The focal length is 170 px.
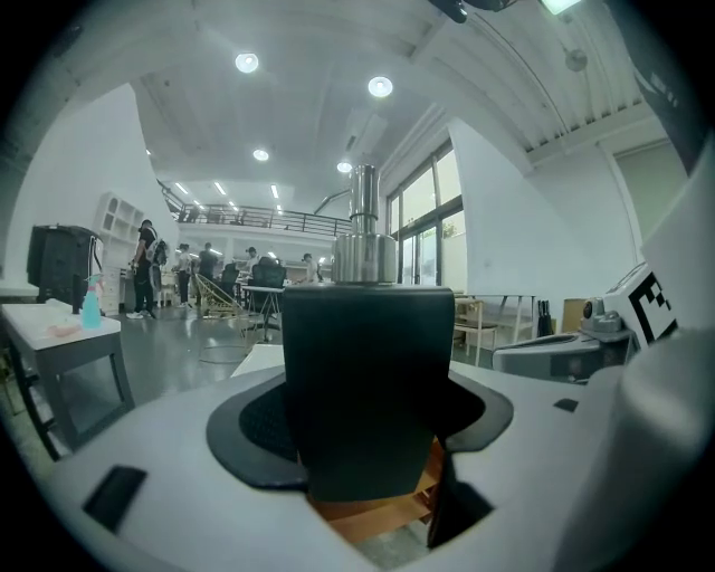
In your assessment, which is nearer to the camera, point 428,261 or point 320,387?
point 320,387

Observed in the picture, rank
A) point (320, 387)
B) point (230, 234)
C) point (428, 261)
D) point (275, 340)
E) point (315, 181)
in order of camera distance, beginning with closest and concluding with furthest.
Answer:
1. point (320, 387)
2. point (275, 340)
3. point (428, 261)
4. point (230, 234)
5. point (315, 181)

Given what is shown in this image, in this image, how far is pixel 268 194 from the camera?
583.3 cm

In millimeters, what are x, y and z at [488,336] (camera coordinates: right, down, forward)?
(1789, 756, 1944)

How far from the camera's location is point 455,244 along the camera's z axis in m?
3.24

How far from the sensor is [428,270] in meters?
3.97

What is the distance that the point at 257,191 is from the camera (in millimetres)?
5602

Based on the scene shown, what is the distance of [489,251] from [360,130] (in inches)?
180.34

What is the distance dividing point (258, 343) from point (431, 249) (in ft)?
12.97

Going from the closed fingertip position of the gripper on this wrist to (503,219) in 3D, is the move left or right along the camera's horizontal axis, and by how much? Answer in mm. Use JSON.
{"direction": "right", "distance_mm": 2098}

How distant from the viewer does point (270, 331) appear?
2220 millimetres

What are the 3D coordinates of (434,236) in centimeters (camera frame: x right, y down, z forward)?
(181.6, -112.6, 384.6)

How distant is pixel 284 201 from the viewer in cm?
621.9

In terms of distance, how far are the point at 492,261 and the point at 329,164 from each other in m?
5.97

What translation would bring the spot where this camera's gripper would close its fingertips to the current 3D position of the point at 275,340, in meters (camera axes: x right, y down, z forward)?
(-1.047, 0.664, 1.793)

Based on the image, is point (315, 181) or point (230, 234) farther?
point (315, 181)

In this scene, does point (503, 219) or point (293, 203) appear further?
point (293, 203)

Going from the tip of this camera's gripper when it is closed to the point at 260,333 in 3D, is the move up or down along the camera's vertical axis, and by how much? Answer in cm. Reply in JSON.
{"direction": "down", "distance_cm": 66.8}

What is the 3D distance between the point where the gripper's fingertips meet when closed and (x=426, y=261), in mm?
4352

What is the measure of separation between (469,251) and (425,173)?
303.5cm

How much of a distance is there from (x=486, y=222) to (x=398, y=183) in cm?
407.6

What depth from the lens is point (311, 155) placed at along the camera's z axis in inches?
195.89

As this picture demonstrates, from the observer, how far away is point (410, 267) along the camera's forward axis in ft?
15.18

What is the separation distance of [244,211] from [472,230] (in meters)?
7.21

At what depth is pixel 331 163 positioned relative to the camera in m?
5.31

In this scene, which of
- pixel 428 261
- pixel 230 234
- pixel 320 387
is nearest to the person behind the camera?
pixel 320 387

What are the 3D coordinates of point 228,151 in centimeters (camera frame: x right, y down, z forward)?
(-463.6, -464.9, 415.1)
